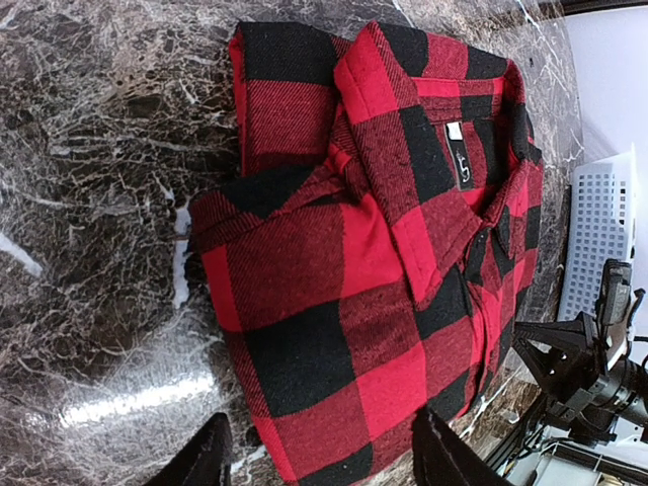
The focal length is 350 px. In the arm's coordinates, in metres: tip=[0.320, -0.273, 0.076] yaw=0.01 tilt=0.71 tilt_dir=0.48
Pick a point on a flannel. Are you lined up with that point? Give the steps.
Flannel: pixel (370, 250)
Spot straight below the gripper: (283, 398)
Error right in the picture ≈ 0.037 m
Error up in the picture ≈ 0.047 m
Picture right, in the arm's axes = (cos(yaw), sin(yaw)) = (cos(0.01), sin(0.01)) = (1.000, 0.010)
Picture up, in the arm's axes = (-sin(yaw), cos(yaw)) = (-0.010, 1.000)
Move = error right × picture right + error up × picture up = 0.037 × (1.000, 0.010) + 0.047 × (-0.010, 1.000) = (0.037, 0.047) m
Target = tip + move = (0.320, -0.273) + (0.037, 0.047) = (0.357, -0.226) m
Distance to move = √(0.037² + 0.047²) = 0.060 m
Lined up (within 0.02 m)? 0.060 ≥ 0.02, so no
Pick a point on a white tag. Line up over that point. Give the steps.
White tag: pixel (456, 134)
Spot straight below the gripper: (283, 398)
Error right in the picture ≈ 0.109 m
Error up in the picture ≈ 0.100 m
Picture right, in the arm's axes = (cos(yaw), sin(yaw)) = (cos(0.01), sin(0.01)) = (1.000, 0.010)
Picture up, in the arm's axes = (-sin(yaw), cos(yaw)) = (-0.010, 1.000)
Move = error right × picture right + error up × picture up = 0.109 × (1.000, 0.010) + 0.100 × (-0.010, 1.000) = (0.108, 0.101) m
Target = tip + move = (0.320, -0.273) + (0.108, 0.101) = (0.428, -0.172) m
Distance to move = √(0.108² + 0.101²) = 0.148 m
Lined up before the move (within 0.02 m)? 0.148 ≥ 0.02, so no
